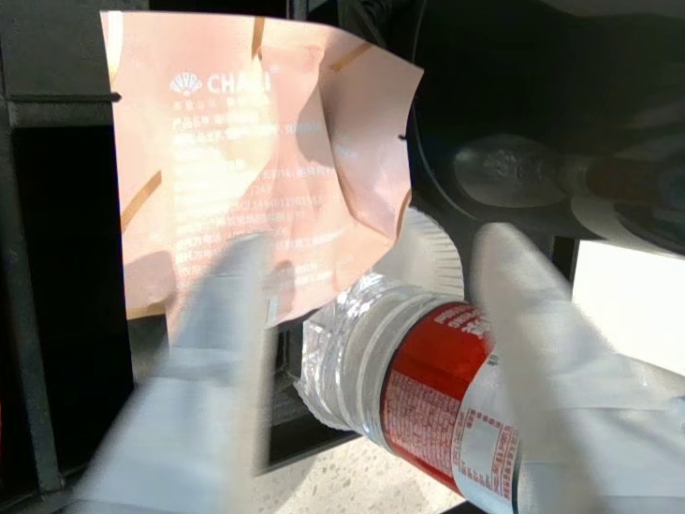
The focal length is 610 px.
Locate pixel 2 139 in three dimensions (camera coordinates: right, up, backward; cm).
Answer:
(-6.8, 2.3, -12.0)

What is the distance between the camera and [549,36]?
21.2 cm

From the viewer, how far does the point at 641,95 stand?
19.0cm

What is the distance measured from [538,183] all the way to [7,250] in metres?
0.18

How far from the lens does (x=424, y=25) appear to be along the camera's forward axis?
253 millimetres

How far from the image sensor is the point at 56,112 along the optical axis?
133mm

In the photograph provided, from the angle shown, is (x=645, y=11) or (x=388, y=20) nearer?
(x=645, y=11)

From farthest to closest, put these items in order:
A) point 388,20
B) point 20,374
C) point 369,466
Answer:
point 369,466
point 388,20
point 20,374

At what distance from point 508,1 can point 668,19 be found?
0.06 m

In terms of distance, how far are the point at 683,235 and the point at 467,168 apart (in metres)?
0.09

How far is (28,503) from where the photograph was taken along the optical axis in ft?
0.44

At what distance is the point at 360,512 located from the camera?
335 mm

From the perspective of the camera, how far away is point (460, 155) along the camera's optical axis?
0.832 ft

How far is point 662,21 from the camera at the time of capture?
0.605ft

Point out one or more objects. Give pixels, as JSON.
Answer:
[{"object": "pinkish-beige sachet", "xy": [244, 147]}]

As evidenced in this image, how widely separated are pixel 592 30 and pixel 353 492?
0.25 m

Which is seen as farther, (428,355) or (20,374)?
(428,355)

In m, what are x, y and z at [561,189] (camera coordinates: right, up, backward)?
(0.080, 0.025, -0.228)
